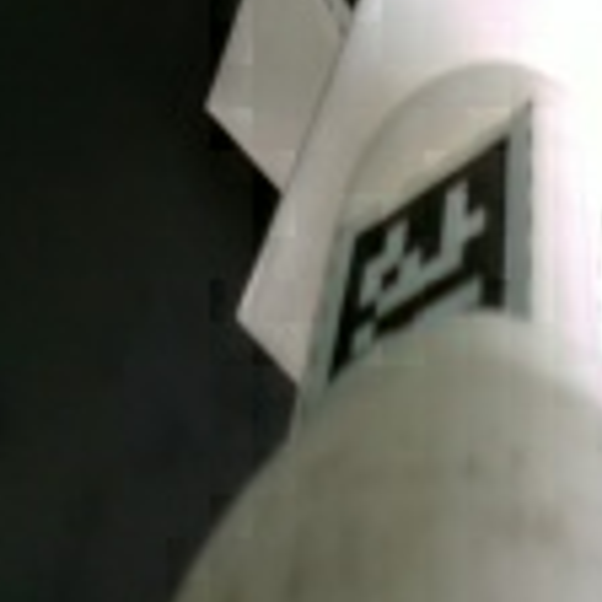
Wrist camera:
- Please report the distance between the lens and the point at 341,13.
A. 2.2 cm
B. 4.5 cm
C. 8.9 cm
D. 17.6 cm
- D
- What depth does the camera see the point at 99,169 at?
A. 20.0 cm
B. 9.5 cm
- A
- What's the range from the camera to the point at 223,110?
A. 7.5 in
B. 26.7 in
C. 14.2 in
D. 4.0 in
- A
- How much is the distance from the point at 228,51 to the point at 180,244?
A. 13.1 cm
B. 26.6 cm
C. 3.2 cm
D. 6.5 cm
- C
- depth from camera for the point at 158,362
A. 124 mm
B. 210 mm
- B
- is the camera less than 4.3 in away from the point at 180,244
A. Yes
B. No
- B
